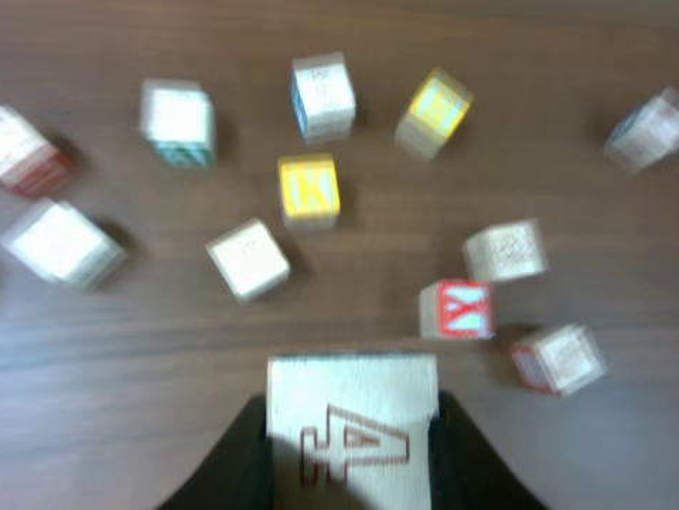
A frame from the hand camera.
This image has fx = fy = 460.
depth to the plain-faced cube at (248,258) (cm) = 24.4
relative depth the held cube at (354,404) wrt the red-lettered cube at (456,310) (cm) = -17.4
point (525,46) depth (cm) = 34.3
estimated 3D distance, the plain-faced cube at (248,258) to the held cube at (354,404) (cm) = 17.4
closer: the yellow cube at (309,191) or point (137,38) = yellow cube at (309,191)
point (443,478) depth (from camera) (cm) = 7.4
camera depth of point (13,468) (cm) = 23.3
